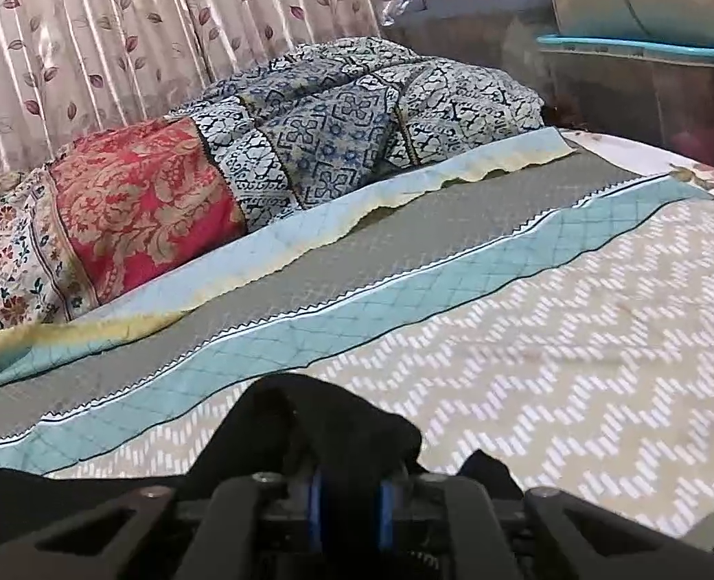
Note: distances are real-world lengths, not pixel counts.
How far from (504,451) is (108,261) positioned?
0.520 meters

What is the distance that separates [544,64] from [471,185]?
14.47 inches

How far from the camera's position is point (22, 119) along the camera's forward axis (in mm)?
977

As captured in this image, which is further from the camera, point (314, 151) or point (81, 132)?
point (81, 132)

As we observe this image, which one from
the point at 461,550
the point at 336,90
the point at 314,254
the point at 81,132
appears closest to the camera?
the point at 461,550

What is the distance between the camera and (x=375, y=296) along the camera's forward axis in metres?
0.444

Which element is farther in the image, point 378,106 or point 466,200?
point 378,106

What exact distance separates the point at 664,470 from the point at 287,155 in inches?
22.76

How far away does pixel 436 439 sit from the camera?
275 millimetres

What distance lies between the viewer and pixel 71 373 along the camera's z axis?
1.566 feet

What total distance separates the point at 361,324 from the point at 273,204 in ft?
0.993

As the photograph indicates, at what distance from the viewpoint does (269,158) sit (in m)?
0.650

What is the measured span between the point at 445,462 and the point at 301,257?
1.097 ft

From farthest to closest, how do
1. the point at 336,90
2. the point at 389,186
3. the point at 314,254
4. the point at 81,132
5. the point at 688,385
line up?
the point at 81,132, the point at 336,90, the point at 389,186, the point at 314,254, the point at 688,385

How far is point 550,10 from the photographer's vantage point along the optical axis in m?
0.711

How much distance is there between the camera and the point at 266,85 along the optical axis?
0.714m

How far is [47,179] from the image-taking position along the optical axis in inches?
29.36

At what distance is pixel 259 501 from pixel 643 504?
196 millimetres

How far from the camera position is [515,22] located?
2.627 ft

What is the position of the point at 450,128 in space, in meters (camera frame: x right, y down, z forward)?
(0.131, -0.229, 0.684)

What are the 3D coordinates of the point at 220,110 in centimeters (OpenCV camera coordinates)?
(-19.2, -25.7, 67.5)

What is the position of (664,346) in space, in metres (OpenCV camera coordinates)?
(0.192, 0.032, 0.275)

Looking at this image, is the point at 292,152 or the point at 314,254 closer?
the point at 314,254
